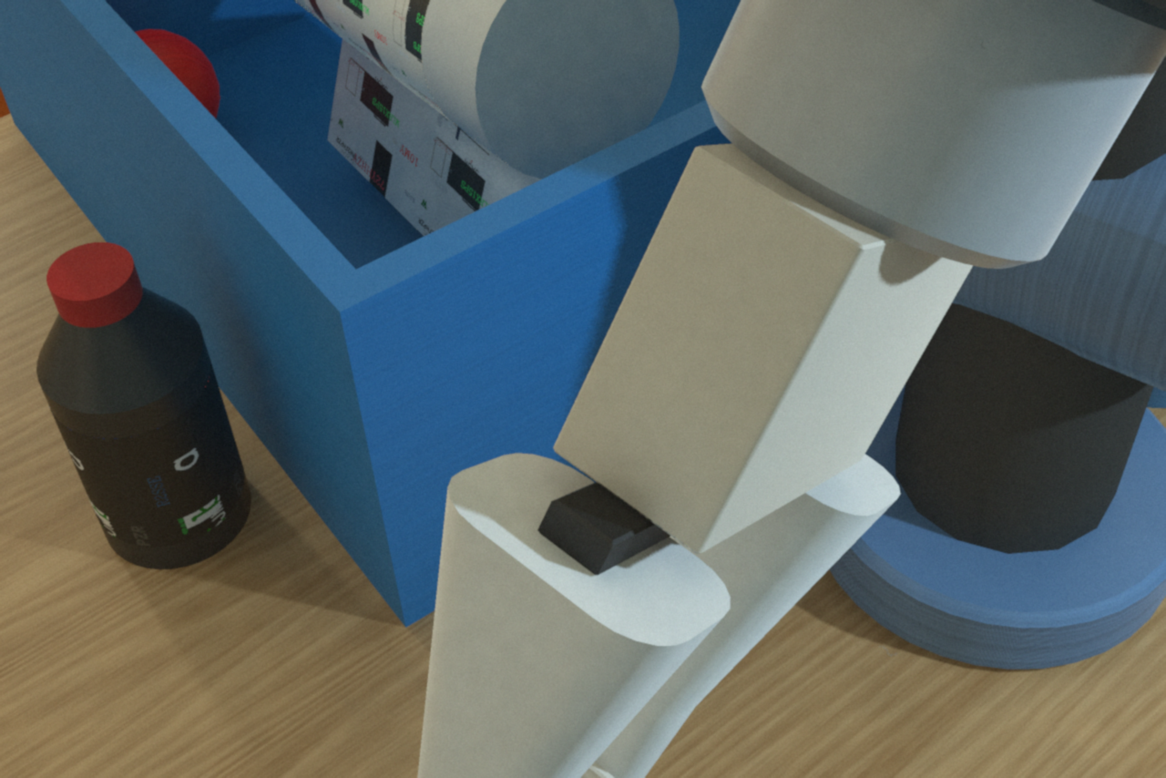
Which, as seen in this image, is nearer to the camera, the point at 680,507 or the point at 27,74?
the point at 680,507

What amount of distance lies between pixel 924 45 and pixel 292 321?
357 millimetres

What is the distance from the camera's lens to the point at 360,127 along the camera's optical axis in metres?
0.73

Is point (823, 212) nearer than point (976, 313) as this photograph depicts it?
Yes

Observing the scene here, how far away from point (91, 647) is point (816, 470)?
0.42 meters

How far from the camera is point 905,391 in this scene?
0.57 metres

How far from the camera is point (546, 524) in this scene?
210mm

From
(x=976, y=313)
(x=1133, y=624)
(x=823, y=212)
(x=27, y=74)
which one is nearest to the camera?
(x=823, y=212)

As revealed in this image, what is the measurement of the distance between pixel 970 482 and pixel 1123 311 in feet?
0.39

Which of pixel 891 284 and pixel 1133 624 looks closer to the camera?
pixel 891 284

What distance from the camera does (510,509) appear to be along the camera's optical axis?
214mm

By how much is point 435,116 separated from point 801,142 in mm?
495

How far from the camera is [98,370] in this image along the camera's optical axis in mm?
539

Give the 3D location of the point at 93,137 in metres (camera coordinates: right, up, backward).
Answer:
(-0.209, 0.108, -0.655)

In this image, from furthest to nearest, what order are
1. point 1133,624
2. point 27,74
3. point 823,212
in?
point 27,74 > point 1133,624 > point 823,212

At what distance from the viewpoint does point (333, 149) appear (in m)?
0.79

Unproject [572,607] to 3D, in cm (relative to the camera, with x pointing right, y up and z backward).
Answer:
(-0.1, -2.8, -20.0)

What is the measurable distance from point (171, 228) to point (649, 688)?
446mm

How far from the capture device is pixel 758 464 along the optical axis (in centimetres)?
20.9

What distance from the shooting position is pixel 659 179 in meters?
0.52

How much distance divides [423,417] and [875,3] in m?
0.35

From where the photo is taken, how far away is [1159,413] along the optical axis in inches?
25.61

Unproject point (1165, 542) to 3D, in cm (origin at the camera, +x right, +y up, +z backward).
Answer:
(21.4, -5.6, -56.2)
